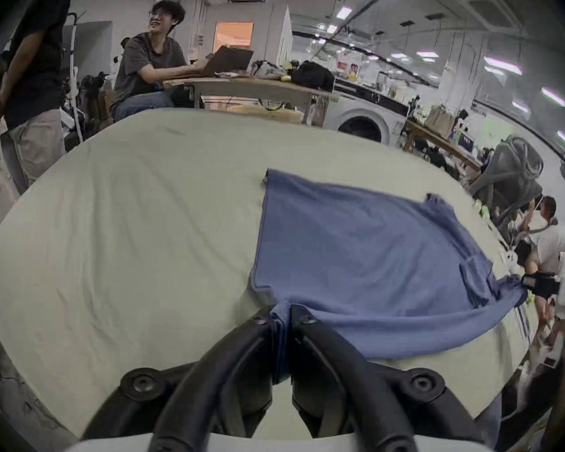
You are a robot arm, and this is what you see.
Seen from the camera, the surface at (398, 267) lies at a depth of 28.2 cm.
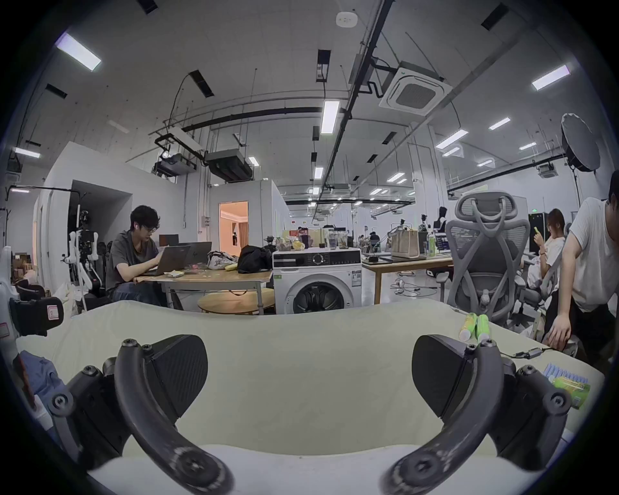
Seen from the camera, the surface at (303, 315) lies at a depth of 84.0 cm.
